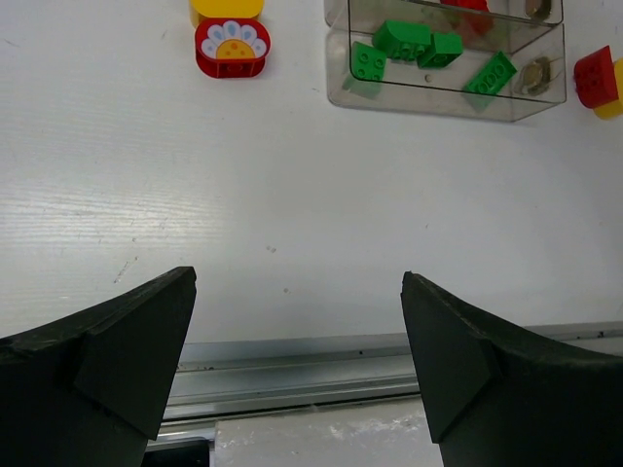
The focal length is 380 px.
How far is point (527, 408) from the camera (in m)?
0.06
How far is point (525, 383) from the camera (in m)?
0.06
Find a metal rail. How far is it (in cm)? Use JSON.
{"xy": [293, 376], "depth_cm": 36.0}
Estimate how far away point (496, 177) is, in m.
0.42
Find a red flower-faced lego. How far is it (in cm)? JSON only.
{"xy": [232, 47], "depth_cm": 31.6}
